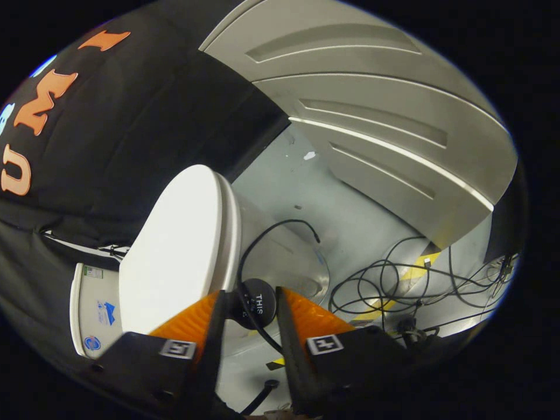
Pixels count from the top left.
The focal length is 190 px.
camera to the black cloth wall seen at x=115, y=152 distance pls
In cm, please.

53.7 cm from the camera.

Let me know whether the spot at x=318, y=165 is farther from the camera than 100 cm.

nope

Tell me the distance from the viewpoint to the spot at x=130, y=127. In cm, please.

I'd say 50.5 cm.

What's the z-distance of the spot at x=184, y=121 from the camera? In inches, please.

Depth: 24.6 in.

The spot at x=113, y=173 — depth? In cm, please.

It's about 59.9 cm away.

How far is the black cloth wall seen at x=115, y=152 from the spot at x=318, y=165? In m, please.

My estimate is 0.839 m.

